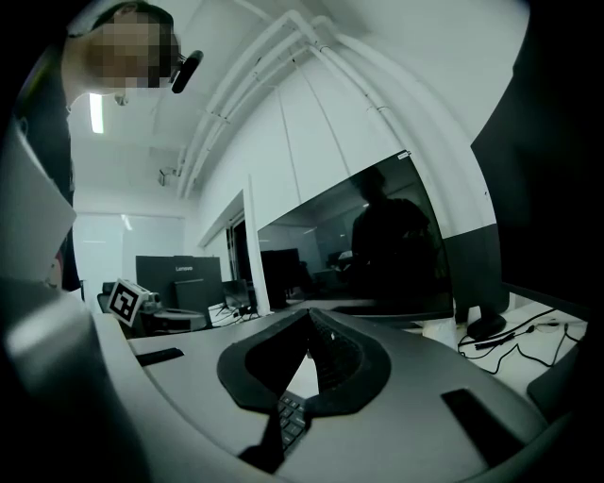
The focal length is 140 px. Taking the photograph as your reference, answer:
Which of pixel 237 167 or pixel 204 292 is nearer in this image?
pixel 204 292

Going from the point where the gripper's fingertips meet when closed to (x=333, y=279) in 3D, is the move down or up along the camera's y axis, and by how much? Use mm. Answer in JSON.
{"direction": "down", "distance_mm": 54}

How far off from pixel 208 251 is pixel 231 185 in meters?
1.600

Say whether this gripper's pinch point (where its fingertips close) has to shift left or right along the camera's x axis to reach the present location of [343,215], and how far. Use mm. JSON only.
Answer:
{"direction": "right", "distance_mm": 97}

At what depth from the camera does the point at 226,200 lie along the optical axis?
139.8cm

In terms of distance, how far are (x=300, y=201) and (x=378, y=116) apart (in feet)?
1.772

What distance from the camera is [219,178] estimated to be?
1.683 meters

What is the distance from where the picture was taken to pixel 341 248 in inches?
14.10

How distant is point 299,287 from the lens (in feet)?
1.491

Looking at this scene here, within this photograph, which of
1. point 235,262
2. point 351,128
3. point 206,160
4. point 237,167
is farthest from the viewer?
point 206,160

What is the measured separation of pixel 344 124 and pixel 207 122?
1672 mm

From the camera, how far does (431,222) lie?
224mm

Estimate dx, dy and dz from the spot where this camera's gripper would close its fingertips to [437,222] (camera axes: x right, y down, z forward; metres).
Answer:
(0.256, -0.088, 0.113)

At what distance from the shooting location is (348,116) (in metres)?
0.582

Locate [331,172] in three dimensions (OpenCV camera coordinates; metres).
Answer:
(0.113, -0.330, 0.649)

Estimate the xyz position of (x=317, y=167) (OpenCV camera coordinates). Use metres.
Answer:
(0.048, -0.381, 0.700)

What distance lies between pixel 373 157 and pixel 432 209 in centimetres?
41.9

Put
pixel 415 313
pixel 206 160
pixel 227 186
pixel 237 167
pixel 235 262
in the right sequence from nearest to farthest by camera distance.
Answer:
pixel 415 313 → pixel 237 167 → pixel 227 186 → pixel 235 262 → pixel 206 160

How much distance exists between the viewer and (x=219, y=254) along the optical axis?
192.8 centimetres

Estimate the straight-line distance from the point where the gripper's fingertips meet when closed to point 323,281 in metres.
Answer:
0.300

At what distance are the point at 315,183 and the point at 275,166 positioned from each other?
41.1 centimetres

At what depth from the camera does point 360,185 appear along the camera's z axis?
0.319 meters

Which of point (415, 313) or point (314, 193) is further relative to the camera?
point (314, 193)

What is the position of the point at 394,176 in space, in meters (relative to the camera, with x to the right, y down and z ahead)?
(0.187, -0.137, 0.267)

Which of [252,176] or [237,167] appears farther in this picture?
[237,167]

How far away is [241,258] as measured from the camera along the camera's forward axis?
1642 mm

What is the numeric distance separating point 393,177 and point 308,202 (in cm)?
24.4
